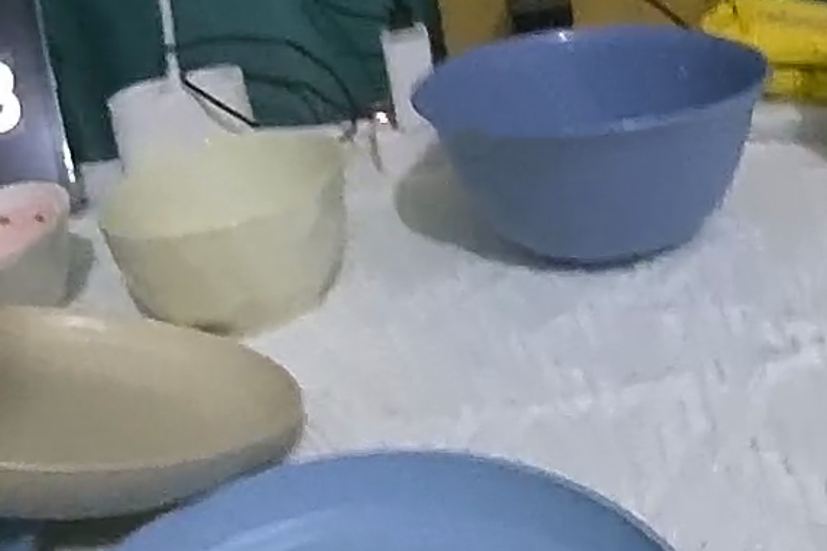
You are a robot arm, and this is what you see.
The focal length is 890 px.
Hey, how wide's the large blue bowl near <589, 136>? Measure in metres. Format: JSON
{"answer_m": 0.128}
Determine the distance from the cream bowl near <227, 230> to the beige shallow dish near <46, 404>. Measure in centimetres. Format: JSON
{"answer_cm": 10.2}
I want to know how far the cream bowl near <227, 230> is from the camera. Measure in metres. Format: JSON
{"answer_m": 0.341}
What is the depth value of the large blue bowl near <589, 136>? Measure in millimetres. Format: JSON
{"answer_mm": 330}
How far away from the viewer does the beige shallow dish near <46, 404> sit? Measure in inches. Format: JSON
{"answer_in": 12.5}
